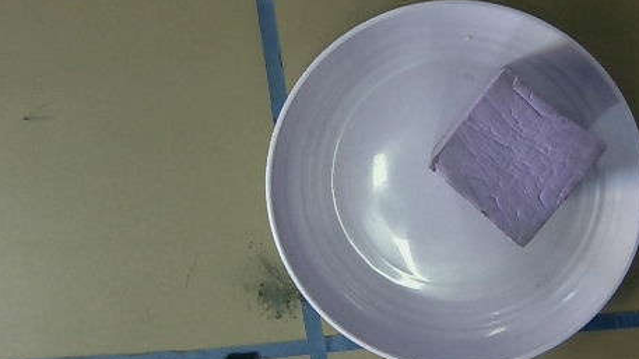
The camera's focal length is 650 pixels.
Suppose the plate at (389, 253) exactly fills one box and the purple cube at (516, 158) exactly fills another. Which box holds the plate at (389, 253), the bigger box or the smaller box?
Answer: The bigger box.
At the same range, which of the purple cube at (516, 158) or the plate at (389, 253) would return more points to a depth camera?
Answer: The plate.
